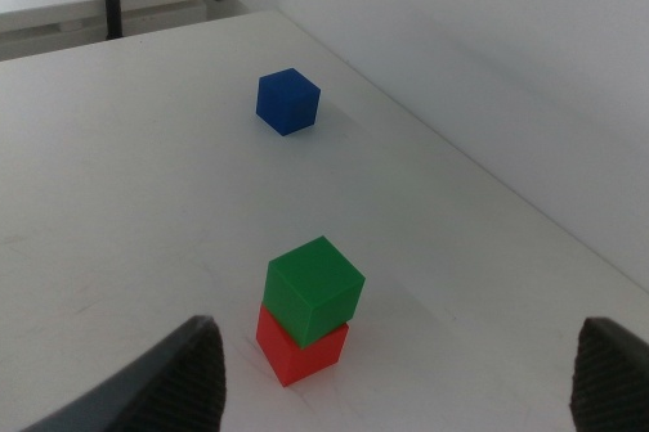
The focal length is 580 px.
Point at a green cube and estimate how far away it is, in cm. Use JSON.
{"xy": [313, 278], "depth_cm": 41.4}
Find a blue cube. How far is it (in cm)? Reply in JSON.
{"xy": [287, 91], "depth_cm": 65.8}
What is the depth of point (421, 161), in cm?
69.4
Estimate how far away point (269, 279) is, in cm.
42.8
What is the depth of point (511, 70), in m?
0.658
